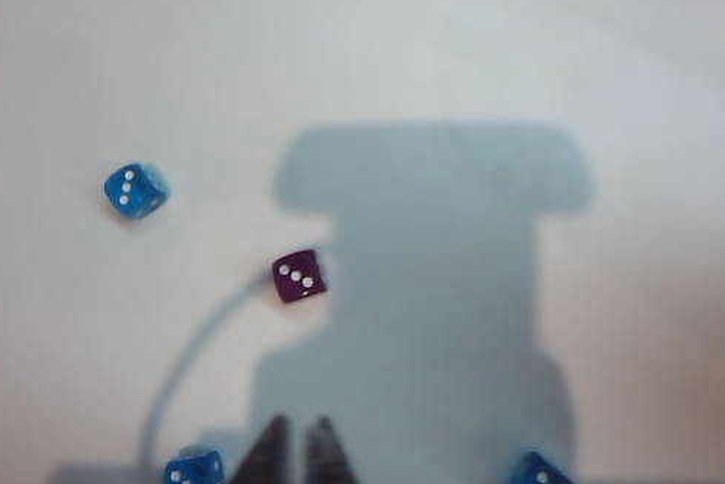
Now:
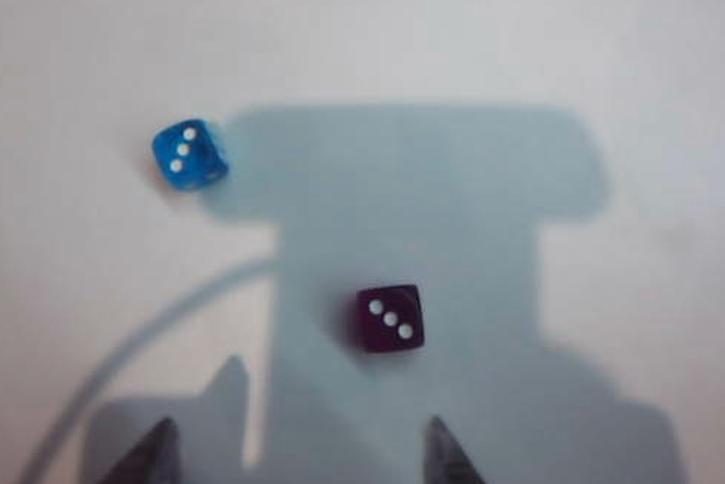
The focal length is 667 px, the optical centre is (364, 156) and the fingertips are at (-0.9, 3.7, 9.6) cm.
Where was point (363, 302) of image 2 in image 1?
[276, 268]
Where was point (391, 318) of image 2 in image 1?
[296, 275]
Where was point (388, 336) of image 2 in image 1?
[296, 288]
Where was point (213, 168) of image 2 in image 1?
[153, 197]
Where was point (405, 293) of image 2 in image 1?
[305, 256]
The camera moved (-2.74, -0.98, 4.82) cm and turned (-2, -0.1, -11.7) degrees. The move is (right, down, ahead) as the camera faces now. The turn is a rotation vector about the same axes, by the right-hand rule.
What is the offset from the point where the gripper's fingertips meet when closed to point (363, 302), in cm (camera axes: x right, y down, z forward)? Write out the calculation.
In image 1: (276, 268)
Lens distortion: small
Without the rotation = (276, 268) rotated by (2, 0.1, 11.7) degrees = (259, 224)
Shift in x = 259 - 363 = -104 px
Pixels from centre = 259 - 364 = -105 px
Depth = (focal length * move right - pixels from centre * move ahead) / shift = (667 * (-2.74) - (-105) * 4.82) / (-104) = (-1827.58 - (-506.1)) / (-104) = -1321.48 / (-104) = 12.7 cm
Right of the camera = (x - centre x) * depth / focal length = (363 - 364) * 12.7 / 667 = 0.0 cm
Down from the camera = (y - centre y) * depth / focal length = (302 - 156) * 12.7 / 667 = 2.8 cm
From the fingertips = (right, down, depth) - fingertips = (0.0, 2.8, 12.7) - (-0.9, 3.7, 9.6) = (0.9, -0.9, 3.1) cm
Is that point where the fingertips would close? no
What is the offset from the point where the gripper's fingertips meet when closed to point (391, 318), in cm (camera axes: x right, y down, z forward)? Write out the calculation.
In image 1: (296, 275)
Lens distortion: small
Without the rotation = (296, 275) rotated by (2, 0.1, 11.7) degrees = (277, 235)
Shift in x = 277 - 391 = -114 px
Pixels from centre = 277 - 364 = -87 px
Depth = (focal length * move right - pixels from centre * move ahead) / shift = (667 * (-2.74) - (-87) * 4.82) / (-114) = (-1827.58 - (-419.34)) / (-114) = -1408.24 / (-114) = 12.4 cm
Right of the camera = (x - centre x) * depth / focal length = (391 - 364) * 12.4 / 667 = 0.5 cm
Down from the camera = (y - centre y) * depth / focal length = (318 - 156) * 12.4 / 667 = 3.0 cm
From the fingertips = (right, down, depth) - fingertips = (0.5, 3.0, 12.4) - (-0.9, 3.7, 9.6) = (1.4, -0.7, 2.8) cm
Is that point where the fingertips would close? no
